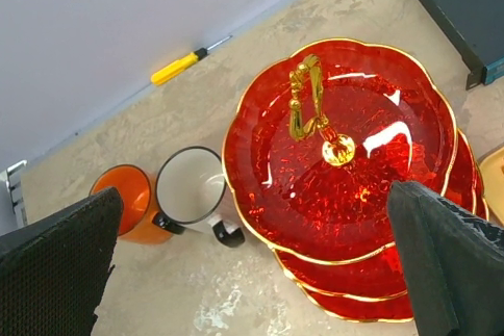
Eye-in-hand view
> Looking at the frame, which way is the gold handle from the white mug near (195,199), up or down?
Up
> Looking at this photo, which direction (right or left) should the gripper shift to line up with the orange mug near (148,231)?
Left
> From the camera's perspective, does the white mug near (195,199) sit right or left of the hand?
Left
